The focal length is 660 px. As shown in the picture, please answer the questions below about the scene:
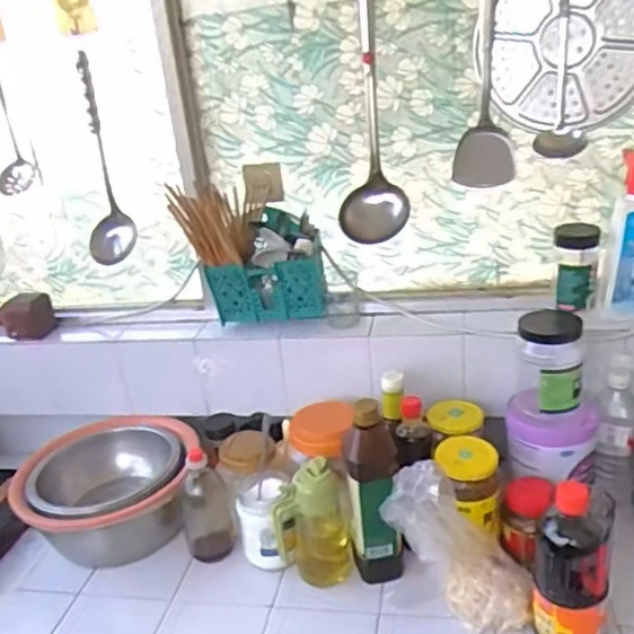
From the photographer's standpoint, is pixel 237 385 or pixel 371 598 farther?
pixel 237 385

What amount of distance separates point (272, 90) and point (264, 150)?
0.304 feet

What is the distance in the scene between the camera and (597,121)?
94.0 centimetres

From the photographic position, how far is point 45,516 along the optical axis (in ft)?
3.23

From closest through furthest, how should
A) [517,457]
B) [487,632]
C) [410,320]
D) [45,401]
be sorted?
[487,632] < [517,457] < [410,320] < [45,401]

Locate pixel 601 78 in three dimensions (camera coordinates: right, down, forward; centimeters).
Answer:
(39.5, -33.0, 92.0)

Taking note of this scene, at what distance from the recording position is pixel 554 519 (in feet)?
2.53

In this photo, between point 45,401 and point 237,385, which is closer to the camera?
point 237,385

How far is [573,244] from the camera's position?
3.175ft

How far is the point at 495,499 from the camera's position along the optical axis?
2.909 ft

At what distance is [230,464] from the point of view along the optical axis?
3.376ft

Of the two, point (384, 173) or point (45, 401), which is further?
point (45, 401)

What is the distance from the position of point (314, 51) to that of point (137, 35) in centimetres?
29.1

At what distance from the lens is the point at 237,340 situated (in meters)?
1.12

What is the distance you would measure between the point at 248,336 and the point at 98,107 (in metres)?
0.44

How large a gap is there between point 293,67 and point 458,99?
0.25 meters

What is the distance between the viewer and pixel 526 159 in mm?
995

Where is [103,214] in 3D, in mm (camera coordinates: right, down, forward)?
(-375, -179, 1160)

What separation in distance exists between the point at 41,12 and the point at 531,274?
2.882 ft

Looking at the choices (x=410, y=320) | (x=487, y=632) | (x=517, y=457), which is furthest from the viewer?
(x=410, y=320)

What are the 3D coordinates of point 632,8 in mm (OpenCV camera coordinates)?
(423, -414, 894)

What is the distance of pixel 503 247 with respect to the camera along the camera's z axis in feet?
3.50

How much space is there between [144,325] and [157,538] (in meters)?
0.36
